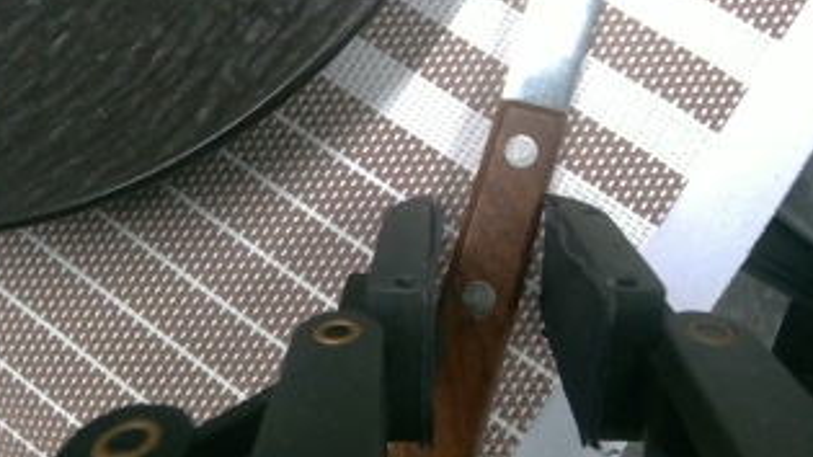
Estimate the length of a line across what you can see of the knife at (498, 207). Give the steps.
Real span ~ 1.2 cm
Edges: (470, 200), (537, 218)
Apparent span = sqrt((537 - 470)**2 + (218 - 200)**2) = 69 px
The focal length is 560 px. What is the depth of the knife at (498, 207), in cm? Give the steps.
Depth = focal length * real span / apparent span = 560 * 1.2 / 69 = 9.7 cm
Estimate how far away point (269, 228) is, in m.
0.116
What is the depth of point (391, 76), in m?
0.117
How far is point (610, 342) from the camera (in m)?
0.070
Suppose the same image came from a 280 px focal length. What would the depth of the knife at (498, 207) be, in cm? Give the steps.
Depth = focal length * real span / apparent span = 280 * 1.2 / 69 = 4.9 cm
